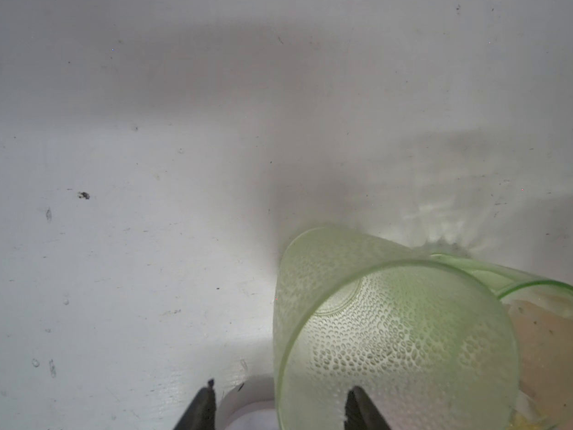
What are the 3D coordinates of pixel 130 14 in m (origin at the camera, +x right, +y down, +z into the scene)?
(-0.086, -0.103, 0.172)

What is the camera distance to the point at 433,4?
0.188 m

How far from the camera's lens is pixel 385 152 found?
19.7 centimetres

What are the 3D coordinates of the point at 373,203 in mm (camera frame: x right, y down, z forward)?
(56, -7, 200)

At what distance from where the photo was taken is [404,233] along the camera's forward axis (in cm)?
20.6

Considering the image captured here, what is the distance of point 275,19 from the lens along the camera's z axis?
0.180 meters

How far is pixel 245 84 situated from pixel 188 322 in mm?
143

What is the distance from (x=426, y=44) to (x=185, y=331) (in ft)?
0.734

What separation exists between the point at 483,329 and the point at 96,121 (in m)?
0.208

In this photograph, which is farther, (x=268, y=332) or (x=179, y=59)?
(x=268, y=332)

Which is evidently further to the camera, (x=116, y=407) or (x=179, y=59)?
(x=116, y=407)

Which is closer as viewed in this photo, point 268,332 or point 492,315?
point 492,315

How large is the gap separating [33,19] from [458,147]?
255 mm

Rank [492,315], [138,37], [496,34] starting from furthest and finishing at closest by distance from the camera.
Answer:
1. [496,34]
2. [138,37]
3. [492,315]

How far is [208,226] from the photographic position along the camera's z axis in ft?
0.627

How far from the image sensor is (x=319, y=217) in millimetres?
197

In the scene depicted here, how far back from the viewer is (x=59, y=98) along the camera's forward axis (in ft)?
0.570

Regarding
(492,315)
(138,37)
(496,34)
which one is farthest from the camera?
(496,34)

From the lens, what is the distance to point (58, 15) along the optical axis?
0.553 ft

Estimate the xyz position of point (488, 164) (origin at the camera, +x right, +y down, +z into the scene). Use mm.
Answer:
(131, -30, 205)

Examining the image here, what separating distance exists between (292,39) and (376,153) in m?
0.080

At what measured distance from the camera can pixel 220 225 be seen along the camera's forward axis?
0.629 ft

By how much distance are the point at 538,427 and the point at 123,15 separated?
0.292m
